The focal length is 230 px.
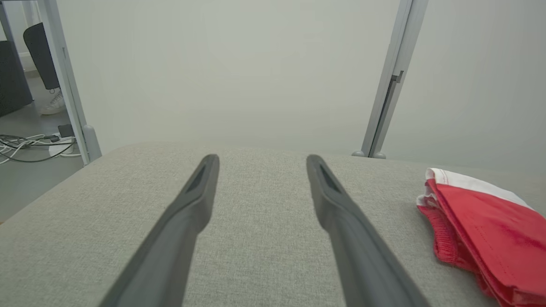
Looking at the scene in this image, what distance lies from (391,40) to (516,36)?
0.325 m

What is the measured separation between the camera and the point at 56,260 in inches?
8.92

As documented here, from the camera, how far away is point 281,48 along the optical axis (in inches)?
25.67

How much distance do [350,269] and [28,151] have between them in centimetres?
177.9

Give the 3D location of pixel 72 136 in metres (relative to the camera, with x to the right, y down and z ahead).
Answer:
(-1.147, -0.096, 1.267)

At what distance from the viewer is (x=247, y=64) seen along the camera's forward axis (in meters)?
0.683

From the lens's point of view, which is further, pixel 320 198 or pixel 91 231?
pixel 91 231

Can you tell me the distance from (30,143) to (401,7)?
183.9 centimetres

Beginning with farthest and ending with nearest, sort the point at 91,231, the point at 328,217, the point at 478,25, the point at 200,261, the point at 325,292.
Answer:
1. the point at 478,25
2. the point at 91,231
3. the point at 200,261
4. the point at 325,292
5. the point at 328,217

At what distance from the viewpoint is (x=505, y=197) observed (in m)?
0.278

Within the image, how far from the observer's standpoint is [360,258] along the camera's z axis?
0.203 ft

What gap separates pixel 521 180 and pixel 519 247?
33.1 cm

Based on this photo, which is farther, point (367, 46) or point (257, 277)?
point (367, 46)

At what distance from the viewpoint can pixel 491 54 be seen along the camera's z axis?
603 mm

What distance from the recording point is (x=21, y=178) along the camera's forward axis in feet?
3.327

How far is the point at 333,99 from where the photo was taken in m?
0.705

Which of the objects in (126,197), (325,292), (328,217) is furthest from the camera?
(126,197)

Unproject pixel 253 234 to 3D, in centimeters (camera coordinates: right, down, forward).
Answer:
(-2.3, 9.4, 27.1)

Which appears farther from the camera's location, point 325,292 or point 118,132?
point 118,132

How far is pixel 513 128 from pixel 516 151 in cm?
9.0

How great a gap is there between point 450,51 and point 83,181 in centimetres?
88.9

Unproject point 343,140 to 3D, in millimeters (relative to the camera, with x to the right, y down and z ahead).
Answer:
(234, -44, 766)

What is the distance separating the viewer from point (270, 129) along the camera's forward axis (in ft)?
2.548
